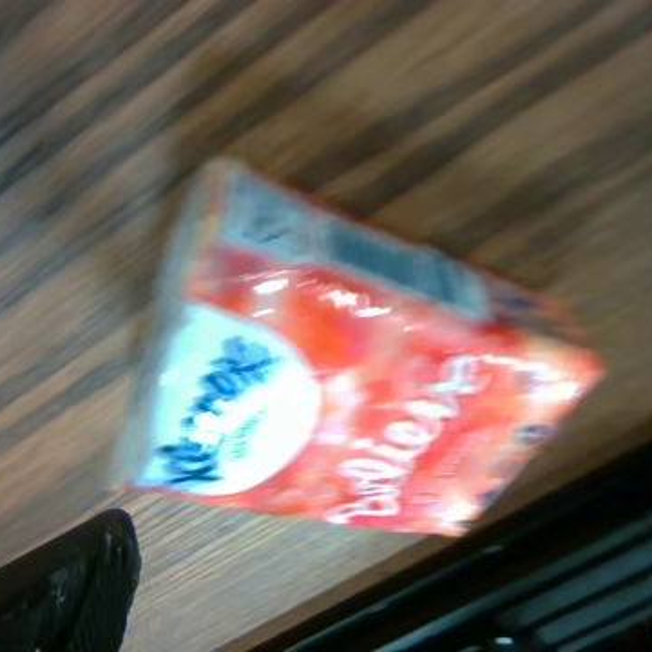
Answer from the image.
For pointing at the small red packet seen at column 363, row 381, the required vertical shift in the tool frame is up.
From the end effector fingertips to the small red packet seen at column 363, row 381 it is 0.027 meters.
